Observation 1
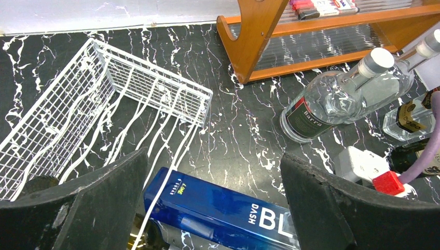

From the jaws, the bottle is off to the right as seen in the photo.
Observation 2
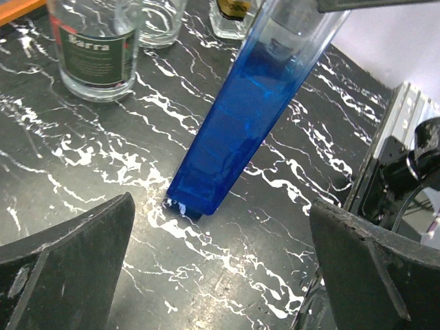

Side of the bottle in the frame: left.
